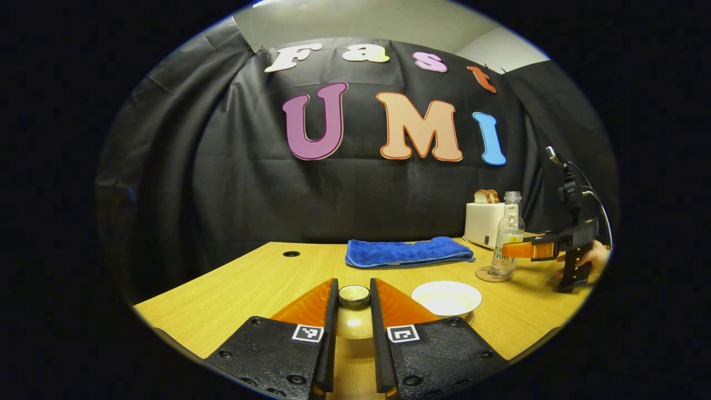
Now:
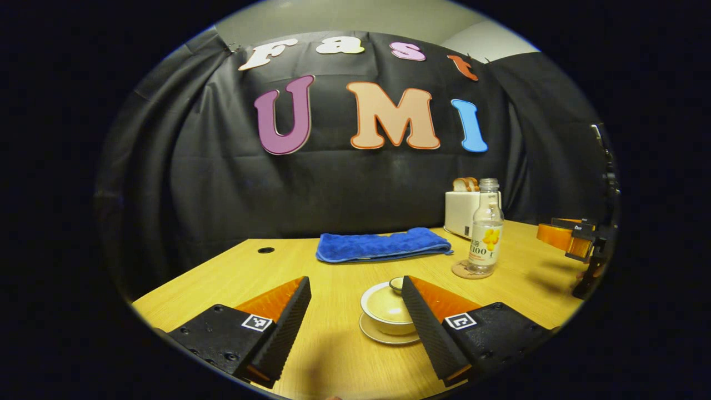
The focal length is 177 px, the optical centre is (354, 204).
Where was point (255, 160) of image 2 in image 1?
[283, 164]
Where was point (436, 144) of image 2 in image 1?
[459, 157]
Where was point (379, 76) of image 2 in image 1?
[405, 87]
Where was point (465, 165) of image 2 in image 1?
[485, 177]
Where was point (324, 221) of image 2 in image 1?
[350, 227]
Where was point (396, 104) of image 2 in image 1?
[423, 116]
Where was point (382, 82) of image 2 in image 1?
[409, 93]
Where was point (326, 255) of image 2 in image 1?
[357, 260]
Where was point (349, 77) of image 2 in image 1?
[378, 86]
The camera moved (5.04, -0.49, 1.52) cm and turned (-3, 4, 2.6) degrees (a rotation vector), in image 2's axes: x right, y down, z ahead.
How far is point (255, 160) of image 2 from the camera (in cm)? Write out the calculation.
Same point in image 1: (283, 164)
Lens distortion: too large to triangulate
Depth by eye: about 56.3 cm
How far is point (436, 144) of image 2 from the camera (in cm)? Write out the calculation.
Same point in image 1: (459, 157)
Lens distortion: too large to triangulate
Depth by eye: about 58.8 cm
